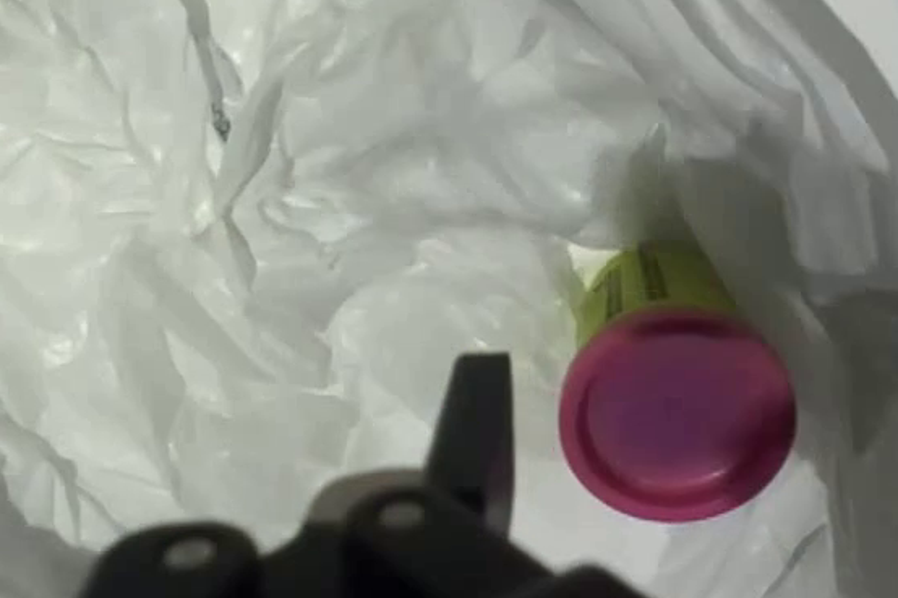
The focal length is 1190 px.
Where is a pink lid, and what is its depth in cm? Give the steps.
Pixel: (679, 418)
Edge pixels: (561, 415), (795, 415)
Apparent size = 795 − 561 = 234 px
Physical size ≈ 4.9 cm
Depth = focal length × physical size ÷ apparent size = 1190 × 4.9 ÷ 234 = 24.9 cm
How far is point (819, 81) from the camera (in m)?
0.22
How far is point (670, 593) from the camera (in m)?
0.33
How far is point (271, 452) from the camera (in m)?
0.30
